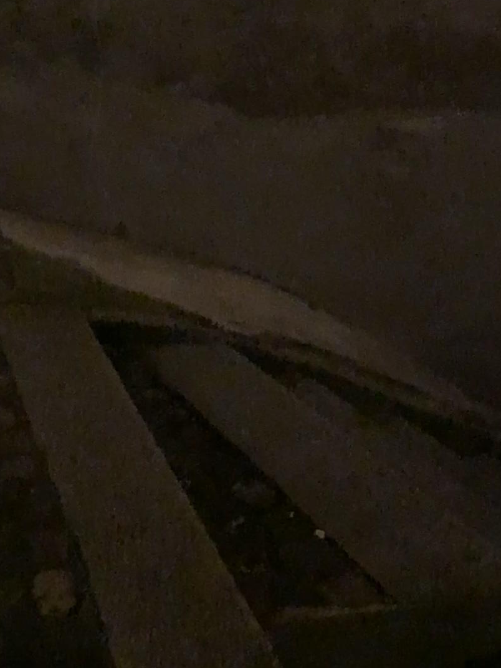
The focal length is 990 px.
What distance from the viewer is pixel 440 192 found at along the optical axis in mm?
3638

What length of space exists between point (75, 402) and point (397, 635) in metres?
1.06

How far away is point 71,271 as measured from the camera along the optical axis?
3.56 meters

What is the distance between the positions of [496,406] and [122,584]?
2.35 metres

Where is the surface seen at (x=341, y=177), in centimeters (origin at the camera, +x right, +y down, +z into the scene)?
(34, -57, 363)

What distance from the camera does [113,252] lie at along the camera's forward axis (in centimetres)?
374

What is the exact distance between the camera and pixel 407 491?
2613 mm

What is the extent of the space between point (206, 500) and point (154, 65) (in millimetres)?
1722

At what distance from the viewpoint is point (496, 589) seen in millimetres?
2126

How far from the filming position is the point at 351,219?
3.70 metres

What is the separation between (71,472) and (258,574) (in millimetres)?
484

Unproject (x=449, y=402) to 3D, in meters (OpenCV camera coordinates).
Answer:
(0.74, 0.25, 3.75)

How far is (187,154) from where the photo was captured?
3.61 m

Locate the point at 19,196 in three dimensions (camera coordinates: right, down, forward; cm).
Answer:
(-87, -52, 369)

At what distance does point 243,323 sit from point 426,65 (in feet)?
3.63

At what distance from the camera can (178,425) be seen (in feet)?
8.94

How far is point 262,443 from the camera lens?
8.85 ft
